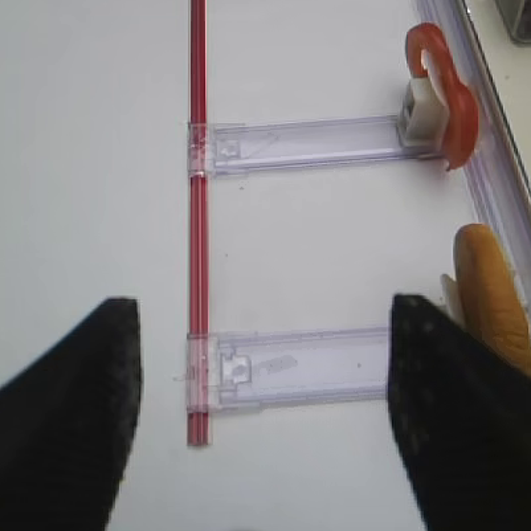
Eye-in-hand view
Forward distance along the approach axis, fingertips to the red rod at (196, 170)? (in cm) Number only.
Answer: 27.6
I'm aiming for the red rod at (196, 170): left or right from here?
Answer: left
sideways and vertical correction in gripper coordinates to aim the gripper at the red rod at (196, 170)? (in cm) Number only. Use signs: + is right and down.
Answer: [-3.8, 6.4]
